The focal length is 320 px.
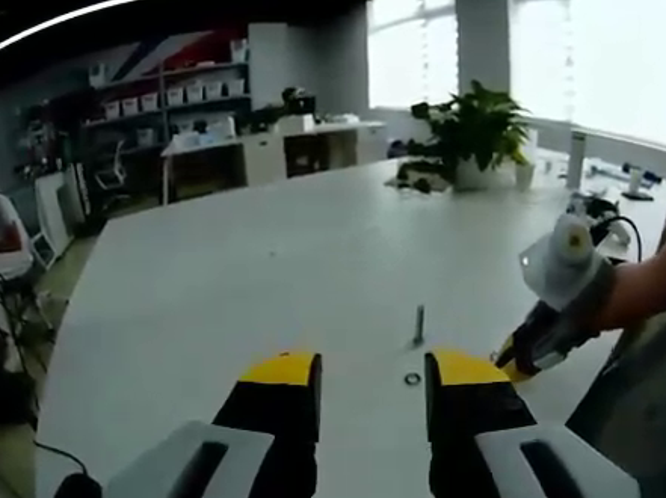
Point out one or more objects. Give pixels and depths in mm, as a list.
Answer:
- thin threaded stud (419, 325): 386 mm
- white table (257, 267): 616 mm
- potted plant (476, 132): 872 mm

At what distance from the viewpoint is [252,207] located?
95.6cm

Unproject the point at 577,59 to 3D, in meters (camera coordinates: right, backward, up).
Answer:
(1.852, -1.579, 1.421)

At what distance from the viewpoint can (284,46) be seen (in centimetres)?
481.7

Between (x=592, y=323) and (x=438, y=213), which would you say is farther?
(x=438, y=213)

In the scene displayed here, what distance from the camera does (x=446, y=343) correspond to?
0.392m

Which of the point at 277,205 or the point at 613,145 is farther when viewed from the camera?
the point at 613,145

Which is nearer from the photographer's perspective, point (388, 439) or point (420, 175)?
point (388, 439)

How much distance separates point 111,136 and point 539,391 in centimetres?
583.7

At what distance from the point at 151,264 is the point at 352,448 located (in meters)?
0.589

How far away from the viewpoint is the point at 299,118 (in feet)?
9.993

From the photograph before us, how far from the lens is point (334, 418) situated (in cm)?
30.8

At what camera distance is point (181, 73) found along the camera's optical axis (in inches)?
168.15

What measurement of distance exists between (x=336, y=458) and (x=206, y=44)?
232.36 inches

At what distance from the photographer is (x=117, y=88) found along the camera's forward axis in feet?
12.867

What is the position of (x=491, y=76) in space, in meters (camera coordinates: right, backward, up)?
(1.416, -2.322, 1.553)

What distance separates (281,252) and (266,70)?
5275 mm

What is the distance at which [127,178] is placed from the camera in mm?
4455
